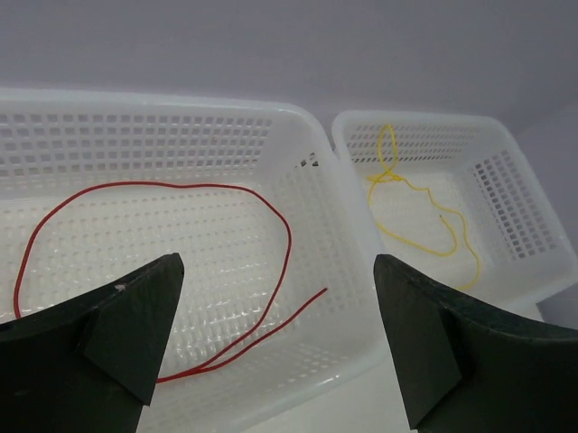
**Question:** Q: how far are the fingertips from the basket at [67, 142], in mm? No need to be exact. Just the number.
**Answer:** 245

